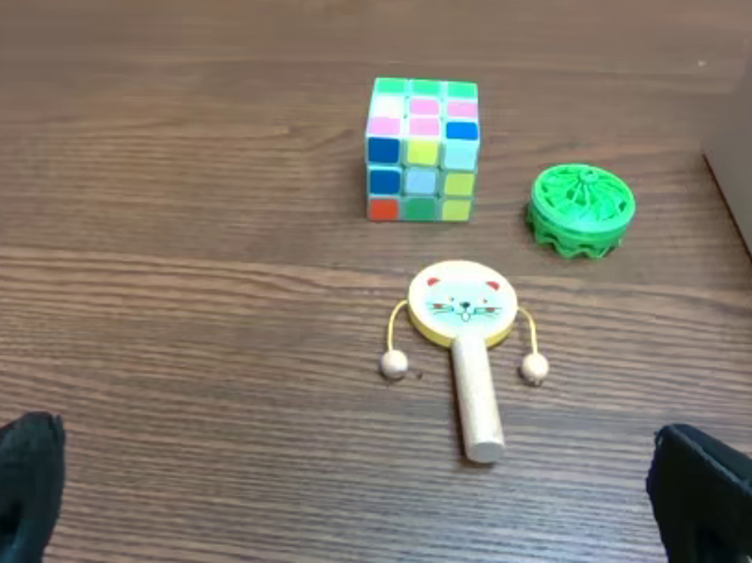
**If x runs from the photo's left edge rightward, is the pastel puzzle cube seen at column 425, row 147's x minus the green round toy's x negative?**
yes

**Which would a vertical shutter slit moving right-to-left across the frame expose last, the pastel puzzle cube seen at column 425, row 147 or the green round toy?**
the pastel puzzle cube

